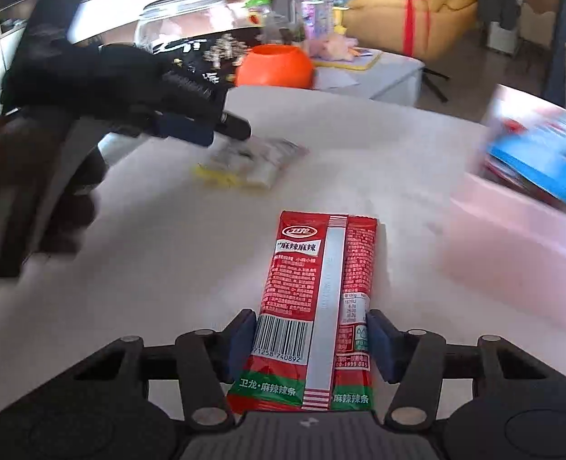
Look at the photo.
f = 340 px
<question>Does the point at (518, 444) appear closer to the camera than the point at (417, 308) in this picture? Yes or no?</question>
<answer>Yes.</answer>
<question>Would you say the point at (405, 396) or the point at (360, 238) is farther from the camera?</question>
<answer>The point at (360, 238).</answer>
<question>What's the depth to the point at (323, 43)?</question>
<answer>0.854 metres.</answer>
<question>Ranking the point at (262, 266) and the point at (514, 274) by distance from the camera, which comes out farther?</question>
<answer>The point at (262, 266).</answer>
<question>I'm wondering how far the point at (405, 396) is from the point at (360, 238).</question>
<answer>0.135 metres.</answer>
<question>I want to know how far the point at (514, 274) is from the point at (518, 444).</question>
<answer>0.128 metres.</answer>
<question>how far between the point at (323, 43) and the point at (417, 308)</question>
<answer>0.897 metres.</answer>
